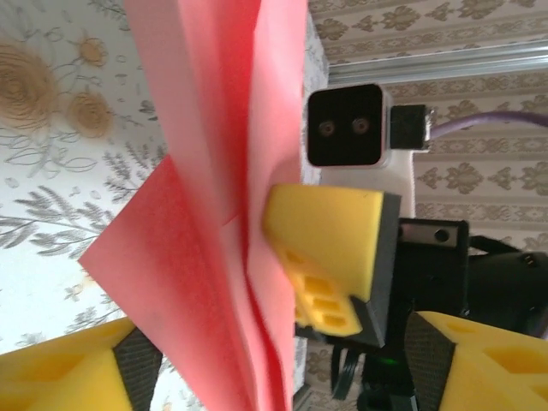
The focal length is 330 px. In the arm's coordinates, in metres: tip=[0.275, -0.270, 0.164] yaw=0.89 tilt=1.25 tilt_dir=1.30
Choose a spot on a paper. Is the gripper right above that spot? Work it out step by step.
Paper: pixel (181, 282)
Spot straight below the gripper: (275, 327)
Offset right in the picture ≈ -0.014 m
Offset up in the picture ≈ 0.016 m
Picture right, in the arm's axes = (cos(yaw), sin(yaw)) = (cos(0.89), sin(0.89)) = (0.629, 0.777)
Picture up, in the arm's axes = (-sin(yaw), cos(yaw)) = (-0.777, 0.629)
Move = offset right · picture right + offset up · picture up = -0.014 · (0.629, 0.777) + 0.016 · (-0.777, 0.629) = (-0.021, -0.001) m
New position = tip + move = (0.275, -0.270) + (-0.021, -0.001) = (0.254, -0.271) m
Length of the move = √((-0.021)² + (-0.001)²) = 0.021 m
Lined up (within 0.02 m)? 0.021 ≥ 0.02, so no
